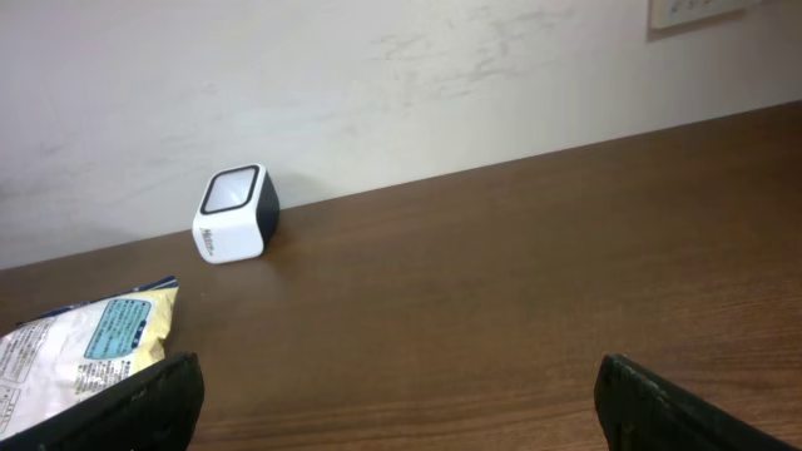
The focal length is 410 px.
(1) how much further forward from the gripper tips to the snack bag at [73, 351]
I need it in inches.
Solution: Approximately 7.1 in.
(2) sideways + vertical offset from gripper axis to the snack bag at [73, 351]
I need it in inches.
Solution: Left 10.4 in, down 6.2 in.
